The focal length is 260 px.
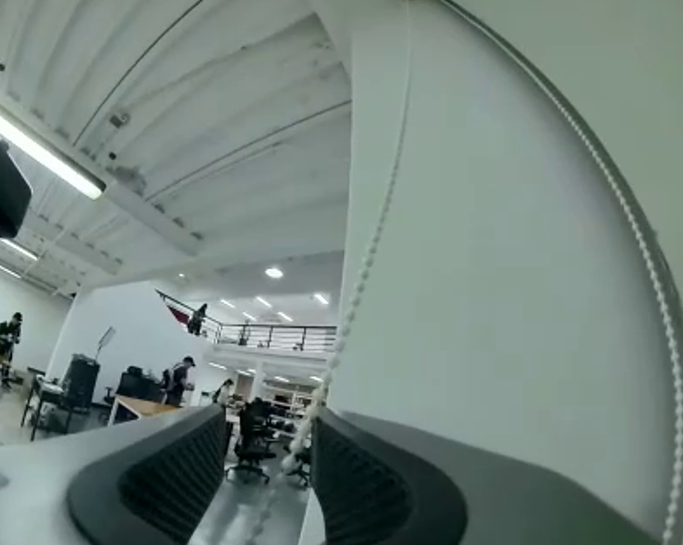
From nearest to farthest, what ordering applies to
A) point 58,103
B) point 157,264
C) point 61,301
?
point 58,103 → point 157,264 → point 61,301

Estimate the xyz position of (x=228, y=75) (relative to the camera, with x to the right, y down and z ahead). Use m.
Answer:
(-0.464, -0.929, 0.979)

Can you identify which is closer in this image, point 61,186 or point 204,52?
point 204,52

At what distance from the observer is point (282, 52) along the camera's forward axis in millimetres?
914

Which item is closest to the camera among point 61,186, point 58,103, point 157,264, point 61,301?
point 58,103

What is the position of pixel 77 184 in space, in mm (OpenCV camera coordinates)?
(-1588, -593, 1064)

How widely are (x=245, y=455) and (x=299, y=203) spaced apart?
3371 millimetres

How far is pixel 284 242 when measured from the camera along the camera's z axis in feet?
6.035

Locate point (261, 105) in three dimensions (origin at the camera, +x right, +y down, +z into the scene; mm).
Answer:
(-351, -835, 1134)

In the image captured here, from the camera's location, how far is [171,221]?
192.4cm

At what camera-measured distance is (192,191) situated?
1.657 meters

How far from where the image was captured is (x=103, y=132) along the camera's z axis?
1.113 m

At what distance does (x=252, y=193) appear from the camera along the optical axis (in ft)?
5.518

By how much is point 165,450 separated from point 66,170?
190.3cm

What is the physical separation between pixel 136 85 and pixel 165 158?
523mm

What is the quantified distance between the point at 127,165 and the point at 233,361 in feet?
11.777

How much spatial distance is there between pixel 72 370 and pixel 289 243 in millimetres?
3938

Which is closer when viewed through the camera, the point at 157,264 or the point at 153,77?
the point at 153,77

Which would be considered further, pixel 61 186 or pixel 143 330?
pixel 143 330

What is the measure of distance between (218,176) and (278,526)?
3.093 meters

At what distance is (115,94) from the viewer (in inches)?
36.51

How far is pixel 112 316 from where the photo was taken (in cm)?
321.6

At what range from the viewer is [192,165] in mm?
1444
